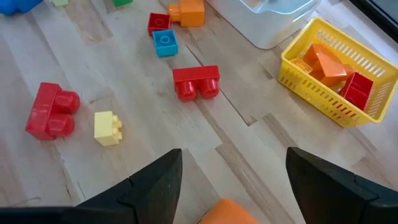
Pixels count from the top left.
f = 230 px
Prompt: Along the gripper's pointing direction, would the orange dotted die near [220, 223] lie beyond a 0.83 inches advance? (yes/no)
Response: yes

